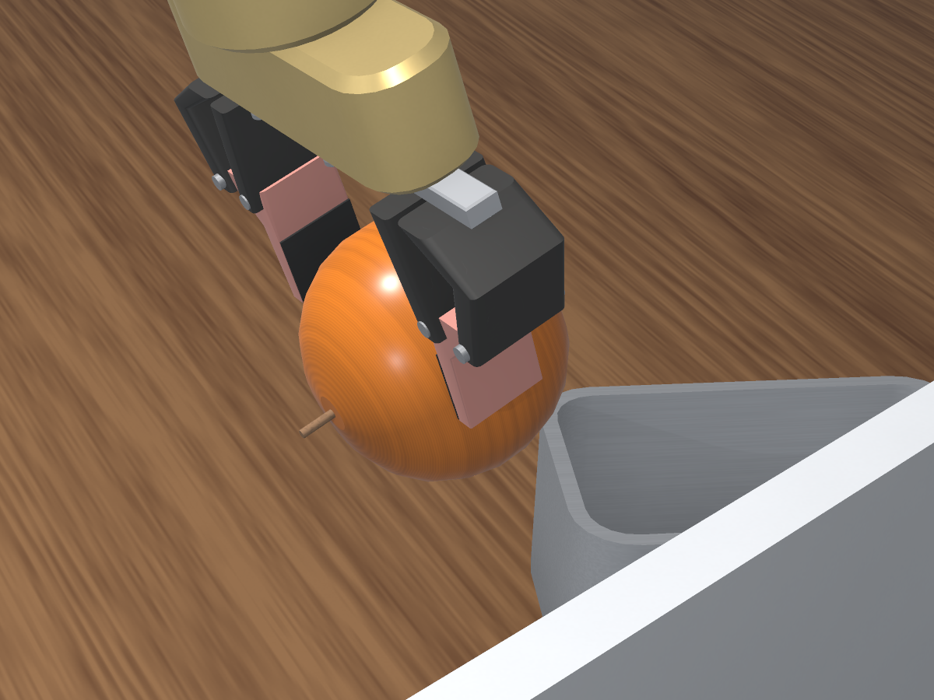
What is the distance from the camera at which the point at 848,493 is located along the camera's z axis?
1.241 feet

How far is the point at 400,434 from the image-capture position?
52.0cm

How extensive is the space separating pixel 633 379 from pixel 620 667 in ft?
1.626

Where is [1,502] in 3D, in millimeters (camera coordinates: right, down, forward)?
(-170, 56, 741)

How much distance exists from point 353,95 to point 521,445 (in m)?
0.131

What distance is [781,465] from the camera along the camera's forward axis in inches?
28.61

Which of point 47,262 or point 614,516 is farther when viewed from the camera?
point 47,262

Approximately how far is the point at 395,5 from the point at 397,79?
0.092 feet

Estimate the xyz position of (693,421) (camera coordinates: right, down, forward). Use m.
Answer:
(0.079, 0.025, 0.712)

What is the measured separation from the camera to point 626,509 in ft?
2.388

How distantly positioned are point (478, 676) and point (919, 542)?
0.394 ft

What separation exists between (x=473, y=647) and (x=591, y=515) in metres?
0.075

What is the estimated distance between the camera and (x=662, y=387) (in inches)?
27.83

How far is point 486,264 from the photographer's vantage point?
0.455 m

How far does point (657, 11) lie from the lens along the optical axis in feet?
3.909

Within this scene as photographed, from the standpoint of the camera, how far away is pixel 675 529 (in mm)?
735

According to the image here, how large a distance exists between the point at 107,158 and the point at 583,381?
0.296 m

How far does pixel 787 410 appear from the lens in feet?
2.345

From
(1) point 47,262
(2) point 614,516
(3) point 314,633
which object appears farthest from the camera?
(1) point 47,262

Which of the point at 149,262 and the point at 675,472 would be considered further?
the point at 149,262

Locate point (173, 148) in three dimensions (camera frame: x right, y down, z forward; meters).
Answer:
(-0.145, -0.100, 1.005)

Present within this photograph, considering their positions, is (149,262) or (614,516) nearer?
(614,516)

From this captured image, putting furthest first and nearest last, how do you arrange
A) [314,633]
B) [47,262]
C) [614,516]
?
[47,262] → [614,516] → [314,633]
